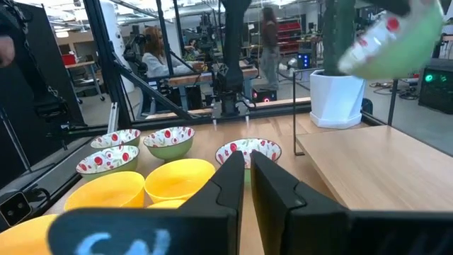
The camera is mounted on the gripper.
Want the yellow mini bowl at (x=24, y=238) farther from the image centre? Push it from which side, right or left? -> right
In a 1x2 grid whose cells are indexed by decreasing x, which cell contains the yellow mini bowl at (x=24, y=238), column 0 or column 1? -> column 1
